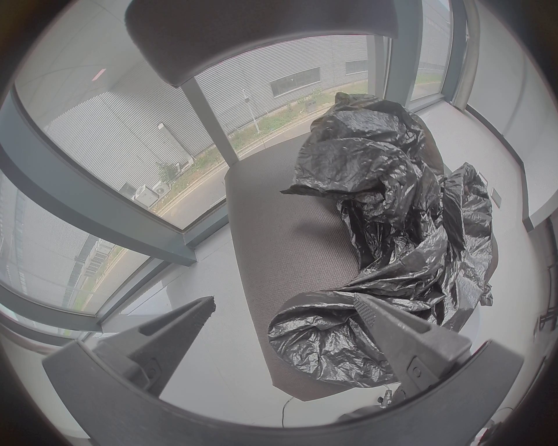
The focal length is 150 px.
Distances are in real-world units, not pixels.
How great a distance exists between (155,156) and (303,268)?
0.589m

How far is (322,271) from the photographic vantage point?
0.153 metres

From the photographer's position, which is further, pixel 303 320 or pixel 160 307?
pixel 160 307

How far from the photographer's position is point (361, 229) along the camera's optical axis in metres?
0.149

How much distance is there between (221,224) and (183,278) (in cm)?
35.3

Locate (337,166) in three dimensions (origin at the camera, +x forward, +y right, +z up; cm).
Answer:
(10.2, 4.3, 4.2)

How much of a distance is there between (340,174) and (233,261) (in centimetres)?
64.5

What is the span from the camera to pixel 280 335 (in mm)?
107

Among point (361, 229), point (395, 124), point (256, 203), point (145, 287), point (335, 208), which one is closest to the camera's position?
point (395, 124)

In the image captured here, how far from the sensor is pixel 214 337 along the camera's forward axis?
53.4cm

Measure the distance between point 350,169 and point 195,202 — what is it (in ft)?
2.325

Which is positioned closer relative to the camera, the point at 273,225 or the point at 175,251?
the point at 273,225

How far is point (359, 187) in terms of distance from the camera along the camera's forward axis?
0.097m

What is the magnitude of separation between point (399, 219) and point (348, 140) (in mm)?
68

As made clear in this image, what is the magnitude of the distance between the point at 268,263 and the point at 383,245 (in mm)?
128

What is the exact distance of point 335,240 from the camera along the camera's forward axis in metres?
0.162

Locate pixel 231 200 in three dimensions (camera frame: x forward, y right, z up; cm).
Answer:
(23.3, -7.6, 3.7)

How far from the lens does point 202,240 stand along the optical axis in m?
0.725

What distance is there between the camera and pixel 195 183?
58.2cm

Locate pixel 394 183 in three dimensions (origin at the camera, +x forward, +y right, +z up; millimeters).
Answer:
(85, 79, 28)

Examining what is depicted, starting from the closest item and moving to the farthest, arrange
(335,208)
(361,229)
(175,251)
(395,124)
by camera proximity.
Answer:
(395,124) < (361,229) < (335,208) < (175,251)

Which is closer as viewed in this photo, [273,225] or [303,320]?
[303,320]

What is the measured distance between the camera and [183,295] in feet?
2.096
